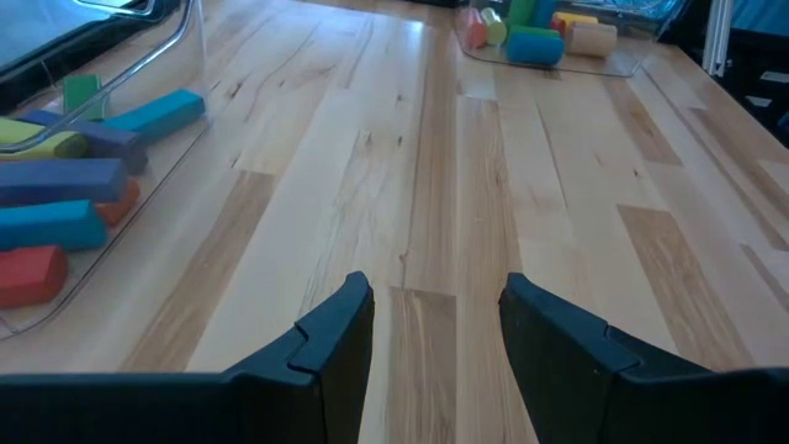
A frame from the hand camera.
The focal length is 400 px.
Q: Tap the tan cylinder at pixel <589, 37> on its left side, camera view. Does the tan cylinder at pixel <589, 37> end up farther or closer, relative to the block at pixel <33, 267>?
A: farther
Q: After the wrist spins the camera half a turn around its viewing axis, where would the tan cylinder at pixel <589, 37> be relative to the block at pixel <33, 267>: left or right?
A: left
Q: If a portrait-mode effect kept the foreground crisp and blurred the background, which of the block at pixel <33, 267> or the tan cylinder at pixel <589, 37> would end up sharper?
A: the block
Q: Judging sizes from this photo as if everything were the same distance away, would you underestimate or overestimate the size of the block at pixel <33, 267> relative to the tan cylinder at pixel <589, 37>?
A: overestimate
